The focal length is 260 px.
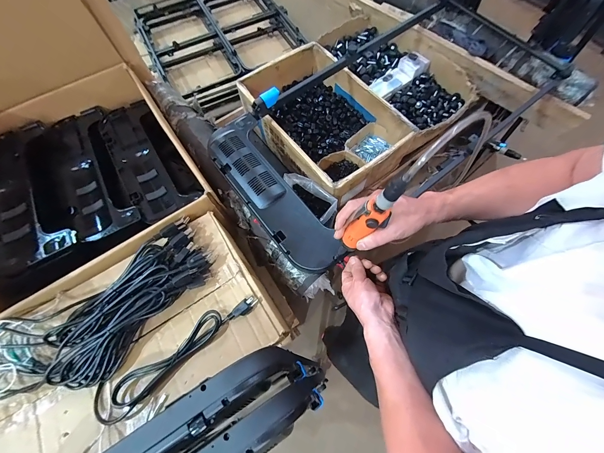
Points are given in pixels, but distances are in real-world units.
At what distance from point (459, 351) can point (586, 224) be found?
172 mm

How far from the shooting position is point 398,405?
375mm

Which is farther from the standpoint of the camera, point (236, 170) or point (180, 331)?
point (236, 170)

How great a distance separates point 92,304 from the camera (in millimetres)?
507

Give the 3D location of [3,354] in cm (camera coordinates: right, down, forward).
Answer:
(-57.1, 24.6, 49.0)

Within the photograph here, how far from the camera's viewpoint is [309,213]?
61.9cm

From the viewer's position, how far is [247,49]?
1.977m

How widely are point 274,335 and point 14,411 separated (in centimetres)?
49.5

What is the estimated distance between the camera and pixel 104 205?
0.678 metres

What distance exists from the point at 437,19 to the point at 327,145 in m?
0.650

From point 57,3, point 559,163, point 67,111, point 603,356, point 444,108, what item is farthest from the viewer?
point 444,108

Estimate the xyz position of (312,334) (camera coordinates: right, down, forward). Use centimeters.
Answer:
(5.9, 58.4, 138.6)

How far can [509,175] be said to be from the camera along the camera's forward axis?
41.5cm

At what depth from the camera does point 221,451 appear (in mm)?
335

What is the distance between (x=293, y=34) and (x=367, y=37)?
3.793 ft

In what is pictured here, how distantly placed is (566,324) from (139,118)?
3.384 feet

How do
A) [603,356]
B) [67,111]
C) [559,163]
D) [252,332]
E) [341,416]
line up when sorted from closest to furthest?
[603,356]
[559,163]
[252,332]
[67,111]
[341,416]

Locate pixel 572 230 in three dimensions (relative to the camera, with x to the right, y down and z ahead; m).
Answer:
(0.266, 0.004, 0.252)

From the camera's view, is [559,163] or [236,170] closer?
[559,163]

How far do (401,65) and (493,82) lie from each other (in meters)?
0.325

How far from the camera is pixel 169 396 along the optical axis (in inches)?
18.92

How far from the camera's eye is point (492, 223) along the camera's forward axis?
0.366m

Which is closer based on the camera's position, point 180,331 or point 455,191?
point 455,191
